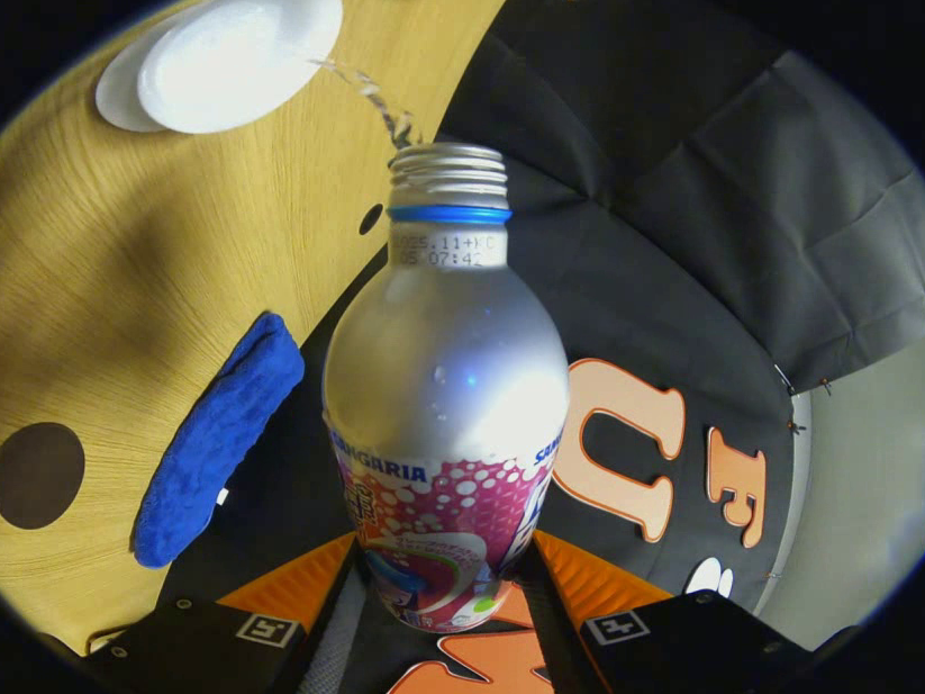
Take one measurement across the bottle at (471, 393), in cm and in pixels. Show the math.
Actual size ≈ 5.9 cm
Edge pixels: (326, 359), (566, 416)
Apparent size = √((566 - 326)² + (416 - 359)²) = 247 px
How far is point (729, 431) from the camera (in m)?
0.663
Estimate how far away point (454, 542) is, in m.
0.091
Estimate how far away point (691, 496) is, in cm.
56.0
